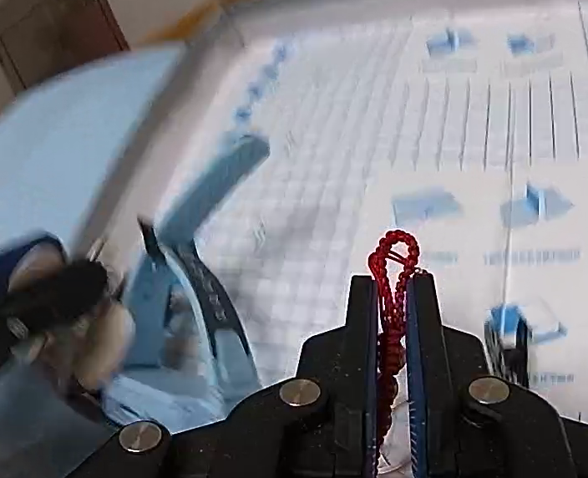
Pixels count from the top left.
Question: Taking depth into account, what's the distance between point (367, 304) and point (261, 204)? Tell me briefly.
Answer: Straight-line distance, point (367, 304) to point (261, 204): 13.0 cm.

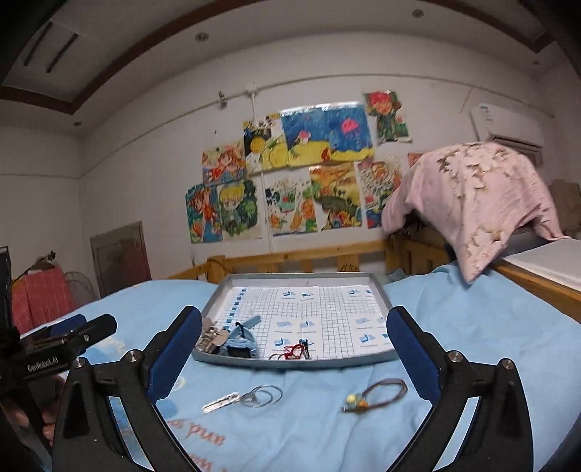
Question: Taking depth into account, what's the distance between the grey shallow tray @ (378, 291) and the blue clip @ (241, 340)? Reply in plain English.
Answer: Straight-line distance, the grey shallow tray @ (378, 291) to the blue clip @ (241, 340): 29.5 cm.

